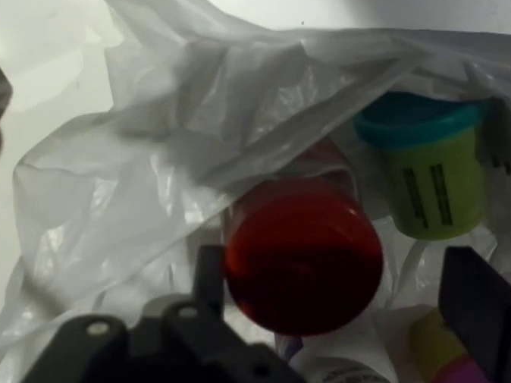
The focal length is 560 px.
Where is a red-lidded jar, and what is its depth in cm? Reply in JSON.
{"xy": [304, 260], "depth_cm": 14.6}
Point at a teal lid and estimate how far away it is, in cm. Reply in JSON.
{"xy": [421, 125], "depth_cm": 20.0}
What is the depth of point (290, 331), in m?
0.155
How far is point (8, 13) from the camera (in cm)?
23.4
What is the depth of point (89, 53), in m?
0.239
